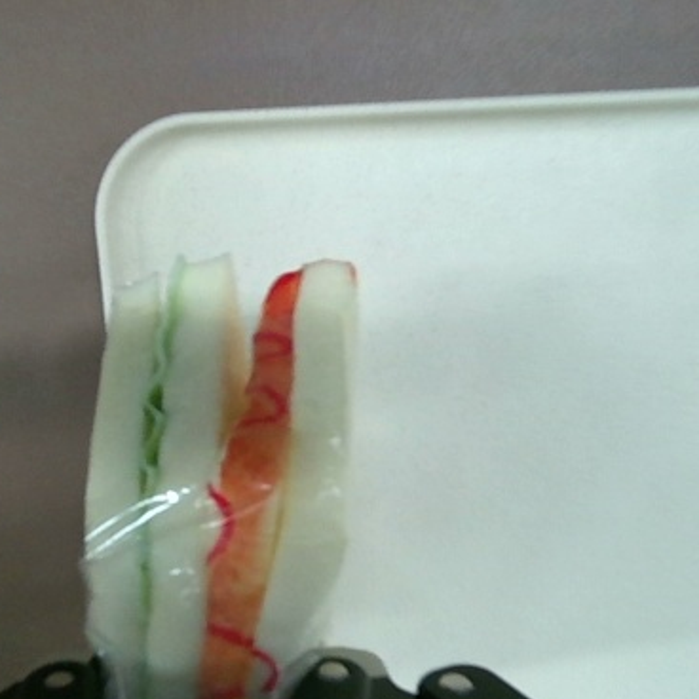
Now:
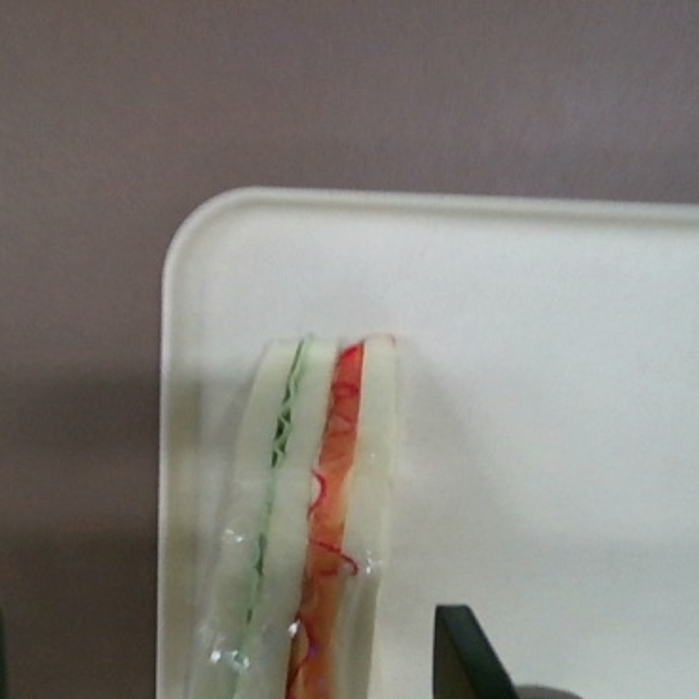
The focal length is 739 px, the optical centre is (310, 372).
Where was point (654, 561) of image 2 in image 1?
[634, 463]
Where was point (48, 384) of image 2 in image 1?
out of view
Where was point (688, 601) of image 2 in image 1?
[670, 498]
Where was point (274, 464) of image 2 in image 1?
moved
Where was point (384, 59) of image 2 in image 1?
out of view
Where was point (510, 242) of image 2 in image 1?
[459, 147]
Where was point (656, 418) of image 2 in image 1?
[624, 317]
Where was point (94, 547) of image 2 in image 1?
[56, 519]
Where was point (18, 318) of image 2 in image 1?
out of view
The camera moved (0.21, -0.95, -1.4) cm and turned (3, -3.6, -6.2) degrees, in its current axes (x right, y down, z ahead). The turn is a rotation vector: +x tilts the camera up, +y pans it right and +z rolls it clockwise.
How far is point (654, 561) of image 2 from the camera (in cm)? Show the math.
Same point in image 1: (634, 463)
Lens distortion: small
With the camera's turn undone = (634, 463) rotated by (-3, 3.6, 6.2) degrees = (680, 544)
Shift in x = 680 − 654 = 26 px
Pixels from centre = 680 − 310 = 370 px
Depth = (focal length × move right − pixels from centre × move ahead) ÷ shift = (739 × 0.21 − 370 × (-1.4)) ÷ 26 = (155.19 − (-518)) ÷ 26 = 673.19 ÷ 26 = 25.9 cm
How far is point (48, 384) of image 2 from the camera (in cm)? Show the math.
Same point in image 1: out of view, so can't triangulate
Depth by eye ≈ 29.0 cm
